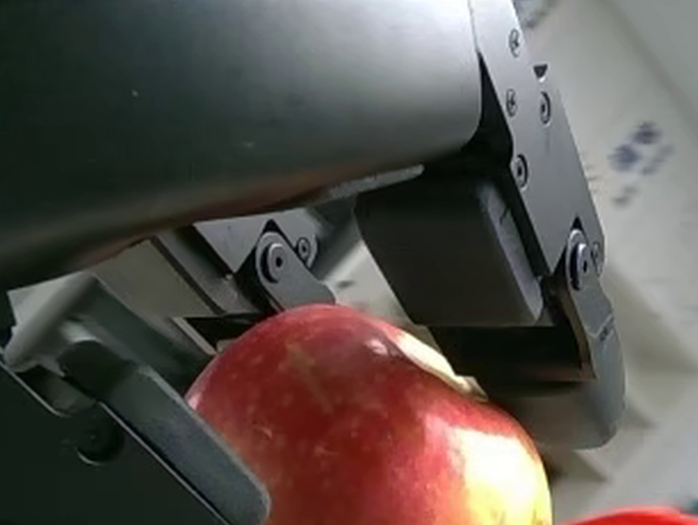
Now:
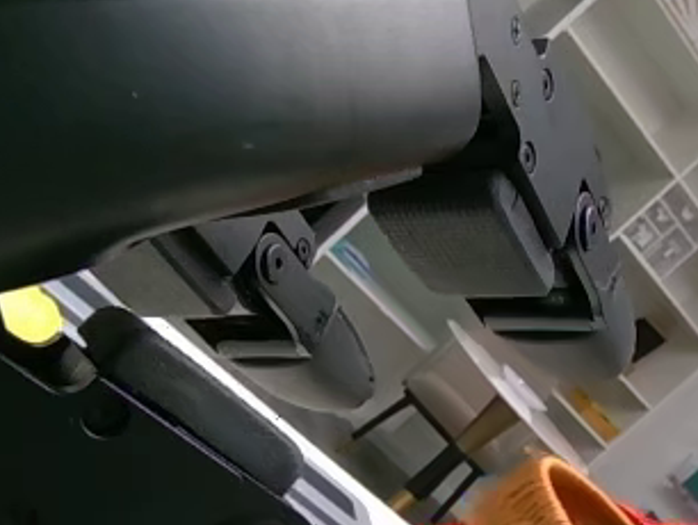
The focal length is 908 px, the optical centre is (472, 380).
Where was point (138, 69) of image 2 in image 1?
on the gripper
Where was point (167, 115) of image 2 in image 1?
on the gripper
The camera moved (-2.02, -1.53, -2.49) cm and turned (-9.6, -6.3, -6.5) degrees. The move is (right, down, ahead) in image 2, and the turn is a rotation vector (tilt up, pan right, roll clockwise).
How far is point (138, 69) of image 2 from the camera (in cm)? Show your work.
Same point in image 1: it moves with the camera, so can't triangulate
Depth by eye ≈ 6.4 cm
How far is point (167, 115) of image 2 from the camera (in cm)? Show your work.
Same point in image 1: it moves with the camera, so can't triangulate
Depth by eye ≈ 6.6 cm
